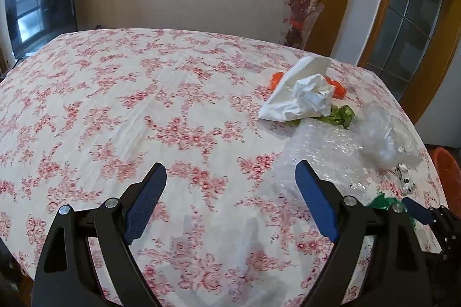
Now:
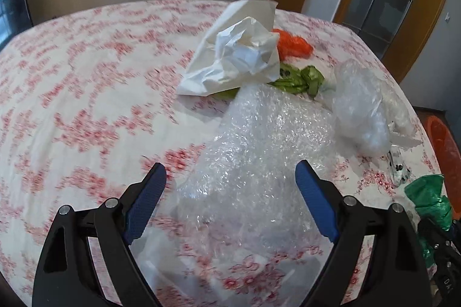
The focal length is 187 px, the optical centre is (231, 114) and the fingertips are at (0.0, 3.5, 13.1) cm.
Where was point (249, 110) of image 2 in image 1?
[307, 133]
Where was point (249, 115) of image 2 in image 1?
[307, 137]
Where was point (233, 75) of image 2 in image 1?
[304, 110]
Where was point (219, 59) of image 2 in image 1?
[296, 99]
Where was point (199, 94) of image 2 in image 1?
[279, 120]
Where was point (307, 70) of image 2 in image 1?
[344, 108]
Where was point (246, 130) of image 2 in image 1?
[306, 147]
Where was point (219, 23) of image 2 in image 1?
[294, 73]
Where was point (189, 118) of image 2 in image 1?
[269, 135]
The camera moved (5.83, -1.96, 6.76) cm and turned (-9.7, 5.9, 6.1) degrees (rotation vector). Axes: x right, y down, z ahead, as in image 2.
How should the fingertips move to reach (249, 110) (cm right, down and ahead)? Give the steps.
In image 1: (307, 133)
Lens distortion: too large to triangulate
Depth ≈ 14.9 cm
Right of the camera = (x − centre x) × depth ÷ focal length = (249 − 231) × 14.9 ÷ 187 = 1.4 cm
Down from the camera = (y − centre y) × depth ÷ focal length = (110 − 114) × 14.9 ÷ 187 = -0.3 cm
Offset = (right, down, depth) − fingertips = (1.4, -0.3, 14.9) − (0.0, 3.5, 13.1) = (1.4, -3.8, 1.8) cm
Between the fingers? no
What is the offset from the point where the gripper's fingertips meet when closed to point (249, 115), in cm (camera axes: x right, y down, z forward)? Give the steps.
In image 1: (307, 137)
Lens distortion: too large to triangulate
Depth ≈ 14.7 cm
Right of the camera = (x − centre x) × depth ÷ focal length = (249 − 231) × 14.7 ÷ 187 = 1.4 cm
Down from the camera = (y − centre y) × depth ÷ focal length = (115 − 114) × 14.7 ÷ 187 = 0.1 cm
Offset = (right, down, depth) − fingertips = (1.4, 0.1, 14.7) − (0.0, 3.5, 13.1) = (1.4, -3.4, 1.6) cm
Between the fingers? no
